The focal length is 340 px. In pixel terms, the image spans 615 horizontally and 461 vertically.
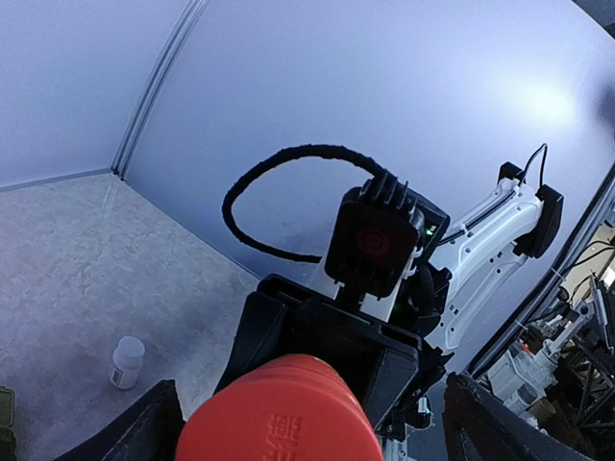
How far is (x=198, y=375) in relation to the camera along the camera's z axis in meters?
0.391

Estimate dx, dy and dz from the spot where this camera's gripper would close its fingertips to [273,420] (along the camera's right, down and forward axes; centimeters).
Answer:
(-0.8, -1.2, -3.2)

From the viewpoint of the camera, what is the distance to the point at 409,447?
0.452 metres

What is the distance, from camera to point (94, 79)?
0.532 meters

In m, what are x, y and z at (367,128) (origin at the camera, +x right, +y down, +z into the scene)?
(0.118, -0.206, 0.652)

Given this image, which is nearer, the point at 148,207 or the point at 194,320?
the point at 194,320

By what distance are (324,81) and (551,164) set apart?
51.5 centimetres

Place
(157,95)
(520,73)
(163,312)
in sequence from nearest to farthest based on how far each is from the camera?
(163,312) → (520,73) → (157,95)

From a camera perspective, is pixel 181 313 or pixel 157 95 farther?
pixel 157 95

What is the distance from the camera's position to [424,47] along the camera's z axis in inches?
23.20

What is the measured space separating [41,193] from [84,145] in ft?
0.576

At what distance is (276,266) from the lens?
75.9cm

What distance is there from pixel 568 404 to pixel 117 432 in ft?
13.874

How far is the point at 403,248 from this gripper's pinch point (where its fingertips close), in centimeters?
9.7

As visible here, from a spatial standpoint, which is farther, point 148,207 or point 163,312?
point 148,207

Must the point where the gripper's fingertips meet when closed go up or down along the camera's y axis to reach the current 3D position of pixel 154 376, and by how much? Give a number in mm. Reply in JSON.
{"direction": "down", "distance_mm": 122}

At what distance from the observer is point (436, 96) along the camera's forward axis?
0.609 meters

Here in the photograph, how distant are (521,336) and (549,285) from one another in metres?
0.149

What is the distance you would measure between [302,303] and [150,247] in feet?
1.559

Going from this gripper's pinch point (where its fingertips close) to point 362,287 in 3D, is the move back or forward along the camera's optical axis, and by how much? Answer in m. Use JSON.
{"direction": "forward", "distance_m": 0.089}

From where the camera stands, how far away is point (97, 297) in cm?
39.6

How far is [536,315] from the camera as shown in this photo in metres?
0.646

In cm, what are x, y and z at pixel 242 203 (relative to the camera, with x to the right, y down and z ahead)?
(-14.6, -6.2, 74.2)

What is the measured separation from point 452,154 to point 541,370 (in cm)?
62.8

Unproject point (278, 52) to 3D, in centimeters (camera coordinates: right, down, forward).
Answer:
(-6.4, -37.7, 64.8)

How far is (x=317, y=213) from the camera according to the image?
0.714 m

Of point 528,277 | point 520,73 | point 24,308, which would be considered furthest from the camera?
point 528,277
